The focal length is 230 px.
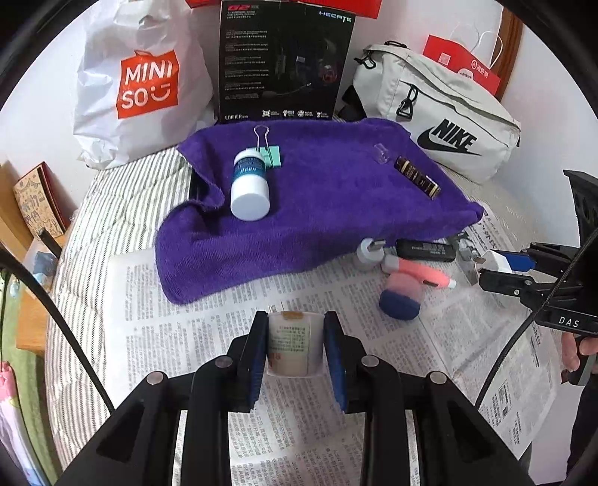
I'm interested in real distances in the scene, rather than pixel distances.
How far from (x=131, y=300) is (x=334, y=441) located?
0.630 ft

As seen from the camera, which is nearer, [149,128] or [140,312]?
[140,312]

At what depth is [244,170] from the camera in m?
0.20

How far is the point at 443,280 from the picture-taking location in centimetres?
19.5

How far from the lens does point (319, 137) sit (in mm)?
305

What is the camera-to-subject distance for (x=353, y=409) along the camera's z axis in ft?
0.21

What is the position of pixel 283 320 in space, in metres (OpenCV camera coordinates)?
(-0.005, 0.027, 0.101)

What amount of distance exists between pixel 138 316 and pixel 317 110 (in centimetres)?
41.6

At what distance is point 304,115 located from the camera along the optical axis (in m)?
0.36

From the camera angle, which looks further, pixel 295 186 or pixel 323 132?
pixel 323 132

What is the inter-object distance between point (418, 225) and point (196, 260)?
0.20 metres

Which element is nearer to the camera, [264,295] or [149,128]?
[264,295]

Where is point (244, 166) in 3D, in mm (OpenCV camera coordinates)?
(-50, -91, 208)

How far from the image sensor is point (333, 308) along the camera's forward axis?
0.18 m

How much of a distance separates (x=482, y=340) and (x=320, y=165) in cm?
28.4

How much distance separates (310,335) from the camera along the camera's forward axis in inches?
3.92

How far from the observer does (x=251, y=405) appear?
0.220 ft
